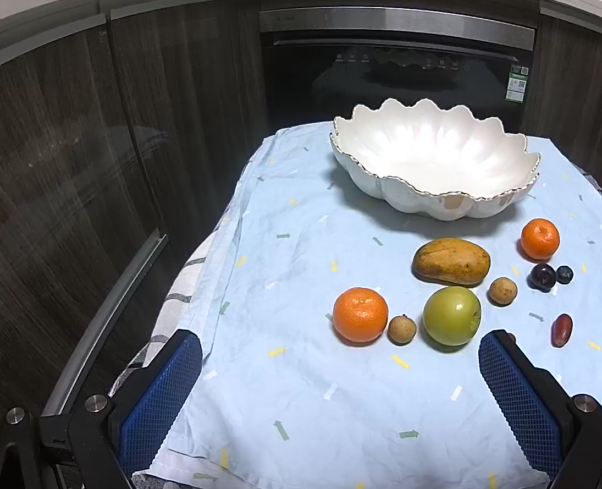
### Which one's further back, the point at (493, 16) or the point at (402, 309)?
point at (493, 16)

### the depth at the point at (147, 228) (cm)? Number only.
46.3

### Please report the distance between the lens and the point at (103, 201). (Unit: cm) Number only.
36.2

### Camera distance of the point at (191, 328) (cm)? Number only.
28.2

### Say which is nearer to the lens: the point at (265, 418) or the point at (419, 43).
point at (265, 418)

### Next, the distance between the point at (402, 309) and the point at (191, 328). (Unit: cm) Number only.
18.7

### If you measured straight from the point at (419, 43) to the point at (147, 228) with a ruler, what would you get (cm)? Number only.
60.2

